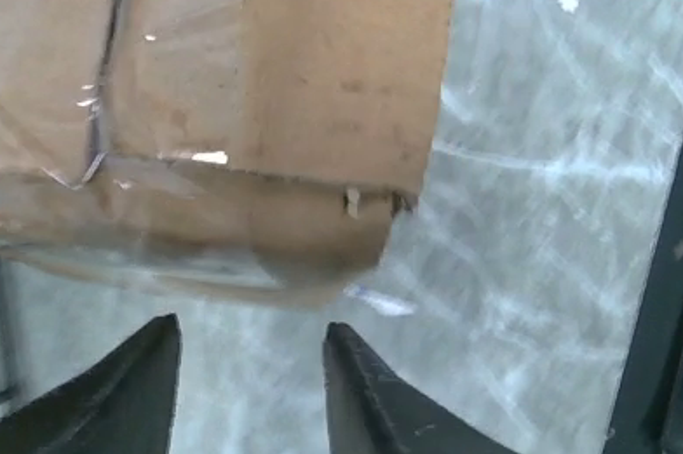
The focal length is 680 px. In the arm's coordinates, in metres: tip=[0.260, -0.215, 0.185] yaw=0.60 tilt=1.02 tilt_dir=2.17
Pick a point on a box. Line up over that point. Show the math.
Box: pixel (131, 60)
Where the gripper would land: (268, 345)
Gap right in the image ≈ -0.015 m
Gap up in the image ≈ 0.038 m
Image right, in the arm's axes = (cos(yaw), sin(yaw)) = (cos(0.60), sin(0.60)) = (0.825, 0.565)
Image up, in the arm's axes = (-sin(yaw), cos(yaw)) = (-0.565, 0.825)
Move = gap right * image right + gap up * image up = -0.015 * (0.825, 0.565) + 0.038 * (-0.565, 0.825) = (-0.034, 0.023) m
New position = tip + move = (0.260, -0.215) + (-0.034, 0.023) = (0.226, -0.192) m
Distance to move = sqrt((-0.034)^2 + 0.023^2) = 0.041 m
Lined up before the move (within 0.02 m)? 0.041 >= 0.02, so no
